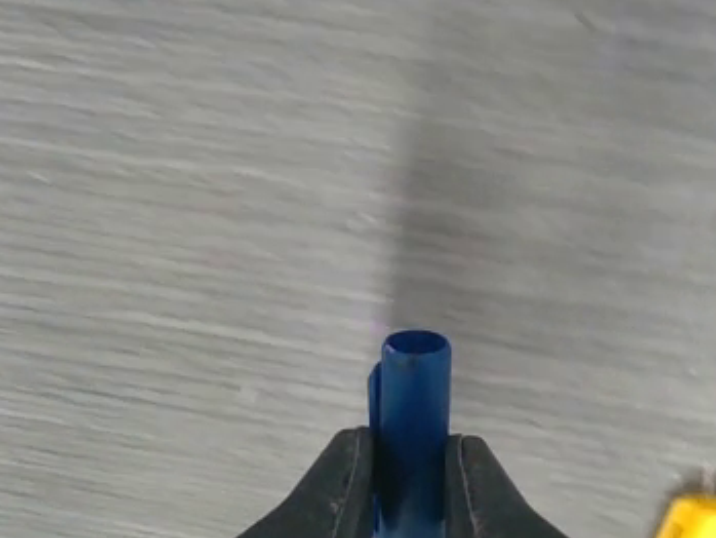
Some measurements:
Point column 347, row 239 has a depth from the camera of nineteen centimetres.
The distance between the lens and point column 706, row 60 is seventeen centimetres.
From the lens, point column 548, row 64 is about eighteen centimetres away.
